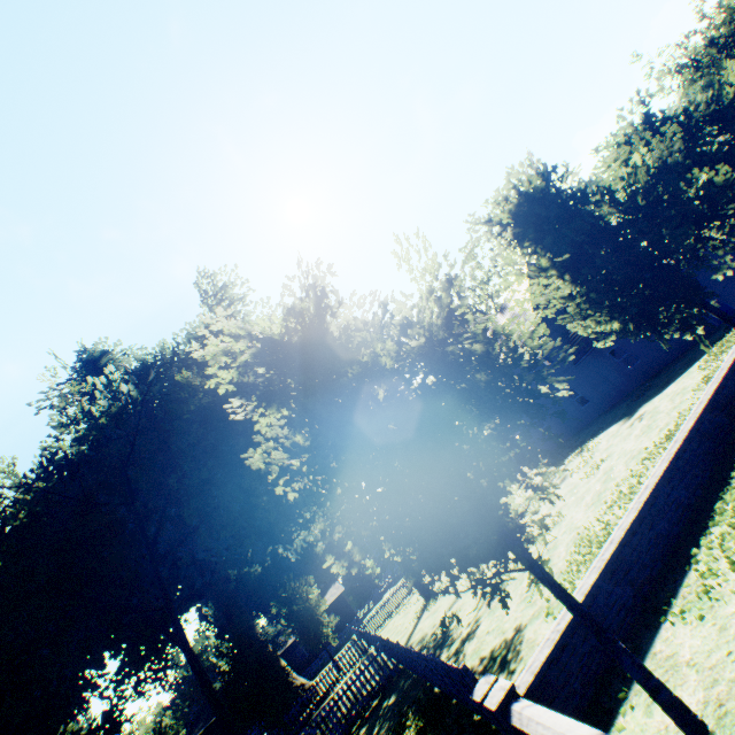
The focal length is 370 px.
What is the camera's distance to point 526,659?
7793mm

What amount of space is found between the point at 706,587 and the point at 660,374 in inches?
710

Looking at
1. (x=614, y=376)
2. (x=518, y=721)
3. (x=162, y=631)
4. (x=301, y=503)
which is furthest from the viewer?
(x=614, y=376)

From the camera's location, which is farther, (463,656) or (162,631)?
(162,631)

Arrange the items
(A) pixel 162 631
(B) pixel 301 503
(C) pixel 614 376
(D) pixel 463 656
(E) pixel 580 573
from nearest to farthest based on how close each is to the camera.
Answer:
(B) pixel 301 503, (E) pixel 580 573, (D) pixel 463 656, (A) pixel 162 631, (C) pixel 614 376

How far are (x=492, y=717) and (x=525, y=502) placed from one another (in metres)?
3.36

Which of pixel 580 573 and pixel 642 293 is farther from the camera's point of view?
pixel 580 573

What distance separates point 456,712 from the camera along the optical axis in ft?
27.7

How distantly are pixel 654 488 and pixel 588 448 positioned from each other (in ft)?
45.2

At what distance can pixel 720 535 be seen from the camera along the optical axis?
233 inches

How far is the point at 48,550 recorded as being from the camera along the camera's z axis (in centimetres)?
1541

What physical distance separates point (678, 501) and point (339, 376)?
23.4 ft

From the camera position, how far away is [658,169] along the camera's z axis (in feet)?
25.9

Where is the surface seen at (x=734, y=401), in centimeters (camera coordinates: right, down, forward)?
(871, 80, 873)

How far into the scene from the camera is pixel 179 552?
23938 millimetres

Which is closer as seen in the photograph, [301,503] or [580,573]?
[301,503]

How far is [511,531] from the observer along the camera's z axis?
5.38 meters

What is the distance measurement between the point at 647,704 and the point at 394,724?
30.8ft

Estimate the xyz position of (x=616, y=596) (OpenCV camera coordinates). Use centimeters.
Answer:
(419, 386, 619)

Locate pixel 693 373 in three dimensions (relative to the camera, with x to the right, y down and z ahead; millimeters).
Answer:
(13095, 254, 14781)

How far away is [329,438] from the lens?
4.73m

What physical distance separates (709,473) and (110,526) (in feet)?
73.9

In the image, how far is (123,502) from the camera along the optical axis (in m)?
17.0
